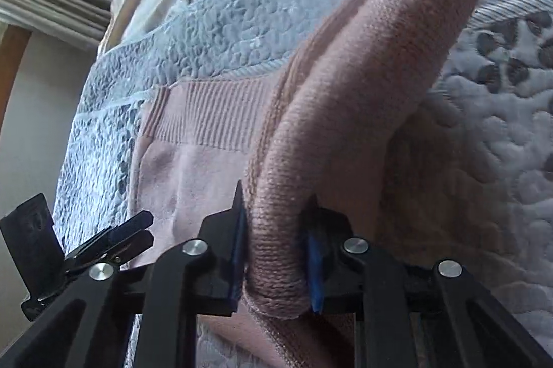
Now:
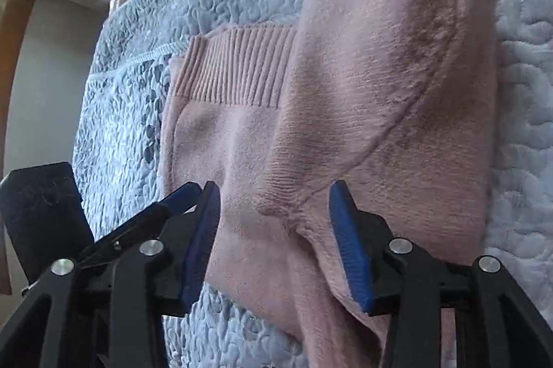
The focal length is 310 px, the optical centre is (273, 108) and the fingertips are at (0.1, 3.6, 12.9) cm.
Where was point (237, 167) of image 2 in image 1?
[184, 195]
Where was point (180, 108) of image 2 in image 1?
[145, 147]
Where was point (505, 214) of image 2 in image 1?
[391, 234]
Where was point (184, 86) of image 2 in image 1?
[150, 128]
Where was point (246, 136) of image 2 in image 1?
[192, 170]
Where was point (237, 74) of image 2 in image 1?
[191, 119]
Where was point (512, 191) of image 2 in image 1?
[395, 214]
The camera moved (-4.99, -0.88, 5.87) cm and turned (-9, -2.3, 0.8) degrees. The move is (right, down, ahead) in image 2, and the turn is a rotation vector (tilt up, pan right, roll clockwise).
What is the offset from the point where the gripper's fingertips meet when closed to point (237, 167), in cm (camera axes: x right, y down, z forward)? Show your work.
In image 1: (184, 195)
Lens distortion: too large to triangulate
Depth ≈ 26.7 cm
Right of the camera = (x − centre x) × depth ÷ focal length = (237 − 273) × 26.7 ÷ 310 = -3.1 cm
Down from the camera = (y − centre y) × depth ÷ focal length = (167 − 108) × 26.7 ÷ 310 = 5.1 cm
Offset = (right, down, depth) − fingertips = (-3.1, 5.1, 26.7) − (0.1, 3.6, 12.9) = (-3.2, 1.5, 13.8) cm
Between the fingers? no
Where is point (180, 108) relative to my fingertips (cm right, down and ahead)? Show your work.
In image 1: (145, 147)
Lens distortion: too large to triangulate
Depth ≈ 34.7 cm
Right of the camera ≈ -10.8 cm
Down from the camera ≈ 0.0 cm
Offset = (right, down, depth) − fingertips = (-10.8, 0.0, 34.7) − (0.1, 3.6, 12.9) = (-10.9, -3.6, 21.8) cm
Between the fingers? no
